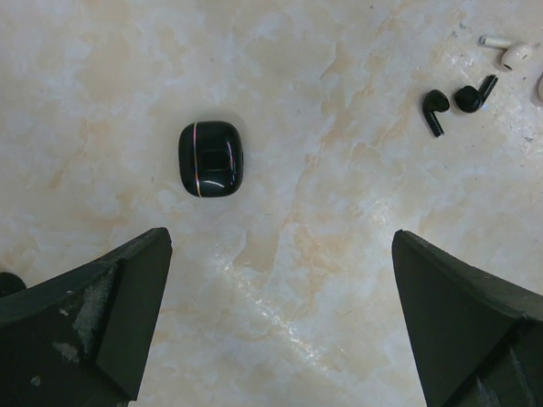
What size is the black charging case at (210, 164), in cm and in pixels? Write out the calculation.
True size ≈ 5.2 cm
Endpoints: (210, 121), (210, 197)
Apparent size = 197 - 121 = 76 px
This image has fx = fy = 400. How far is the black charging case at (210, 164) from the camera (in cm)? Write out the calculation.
Distance = focal length * true size / apparent size = 400 * 5.2 / 76 = 27.4 cm
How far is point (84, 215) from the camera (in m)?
0.31
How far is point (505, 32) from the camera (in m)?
0.26
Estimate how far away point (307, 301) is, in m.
0.30
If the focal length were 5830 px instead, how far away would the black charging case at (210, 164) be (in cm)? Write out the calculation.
Distance = focal length * true size / apparent size = 5830 * 5.2 / 76 = 398.9 cm
